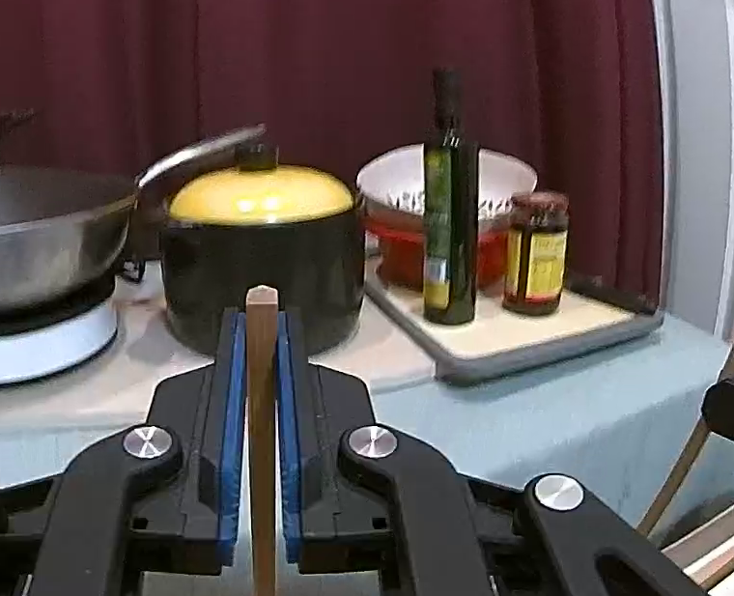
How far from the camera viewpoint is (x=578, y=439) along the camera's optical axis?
20.41 inches

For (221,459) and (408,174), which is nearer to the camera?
(221,459)

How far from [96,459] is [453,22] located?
0.96 m

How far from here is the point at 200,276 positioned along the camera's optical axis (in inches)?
21.73

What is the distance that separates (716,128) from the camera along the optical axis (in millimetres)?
907

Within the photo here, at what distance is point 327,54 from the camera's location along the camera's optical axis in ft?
2.85

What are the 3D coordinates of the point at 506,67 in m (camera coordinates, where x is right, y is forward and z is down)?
(0.251, 0.949, -0.382)

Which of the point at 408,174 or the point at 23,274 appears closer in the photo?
the point at 23,274

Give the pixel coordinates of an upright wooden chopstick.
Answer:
(262, 523)

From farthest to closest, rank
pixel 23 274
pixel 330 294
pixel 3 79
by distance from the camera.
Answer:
pixel 3 79 → pixel 330 294 → pixel 23 274

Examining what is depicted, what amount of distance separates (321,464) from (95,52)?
2.845 feet

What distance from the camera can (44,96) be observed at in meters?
0.75

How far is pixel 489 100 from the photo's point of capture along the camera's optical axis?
95.7cm

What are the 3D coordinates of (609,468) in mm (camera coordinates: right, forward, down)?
(244, 545, 176)

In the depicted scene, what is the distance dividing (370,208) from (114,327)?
34.0cm

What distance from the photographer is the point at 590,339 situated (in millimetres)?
596

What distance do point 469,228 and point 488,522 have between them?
0.54 metres

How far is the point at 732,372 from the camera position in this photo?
175 mm
